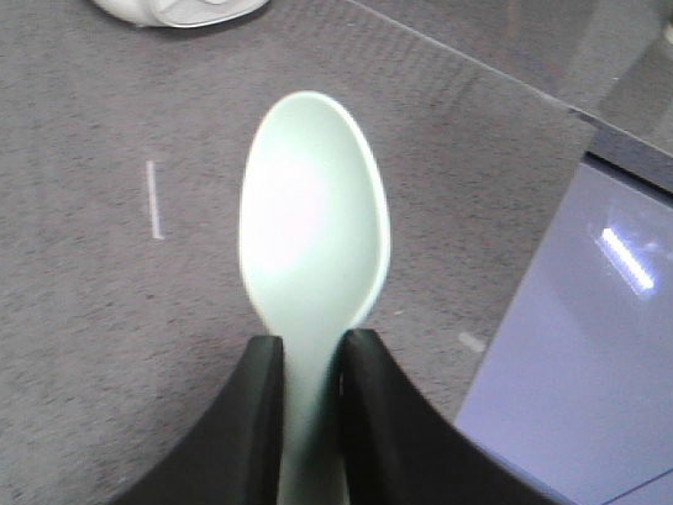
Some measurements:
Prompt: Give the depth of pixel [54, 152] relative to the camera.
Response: Looks like 47.8 cm.

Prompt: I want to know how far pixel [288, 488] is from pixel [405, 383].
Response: 3.5 cm or so.

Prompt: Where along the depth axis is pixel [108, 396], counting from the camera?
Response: It's 37.2 cm away.

